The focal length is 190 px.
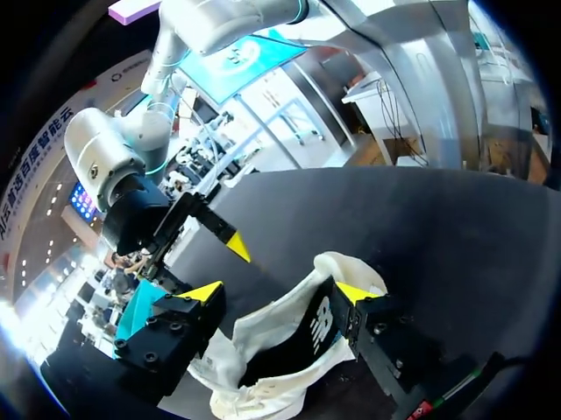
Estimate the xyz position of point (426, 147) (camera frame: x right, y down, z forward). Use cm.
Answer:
(54.0, -24.6, 48.7)

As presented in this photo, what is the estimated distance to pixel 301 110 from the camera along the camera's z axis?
2.367 meters

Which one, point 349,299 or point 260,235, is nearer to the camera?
point 349,299

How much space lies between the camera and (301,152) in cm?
274.2

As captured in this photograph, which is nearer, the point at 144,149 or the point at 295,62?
the point at 144,149

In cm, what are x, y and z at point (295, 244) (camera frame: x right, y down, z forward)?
(3.2, 5.9, 35.5)

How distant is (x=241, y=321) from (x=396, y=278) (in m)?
0.184

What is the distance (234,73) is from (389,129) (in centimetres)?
118.7

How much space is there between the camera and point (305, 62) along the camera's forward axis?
53.08 inches

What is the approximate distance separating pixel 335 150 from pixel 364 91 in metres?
1.291

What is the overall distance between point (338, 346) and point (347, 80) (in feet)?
7.378

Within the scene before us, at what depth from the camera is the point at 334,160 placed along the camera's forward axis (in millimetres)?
1864

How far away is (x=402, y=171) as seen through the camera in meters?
0.280

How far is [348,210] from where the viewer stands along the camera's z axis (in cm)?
32.0

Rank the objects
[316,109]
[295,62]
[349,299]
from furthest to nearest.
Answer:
[316,109]
[295,62]
[349,299]

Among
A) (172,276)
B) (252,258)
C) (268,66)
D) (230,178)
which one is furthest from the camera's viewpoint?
(230,178)

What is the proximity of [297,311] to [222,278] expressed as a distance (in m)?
0.337

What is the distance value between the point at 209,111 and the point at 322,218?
5353 mm

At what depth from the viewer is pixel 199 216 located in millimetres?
205

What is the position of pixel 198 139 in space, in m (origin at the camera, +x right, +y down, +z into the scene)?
(-1.255, -1.168, 2.535)

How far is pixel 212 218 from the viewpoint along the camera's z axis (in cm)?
20.7

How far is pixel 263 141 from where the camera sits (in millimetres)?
4084

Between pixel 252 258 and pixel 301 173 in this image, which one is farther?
pixel 301 173
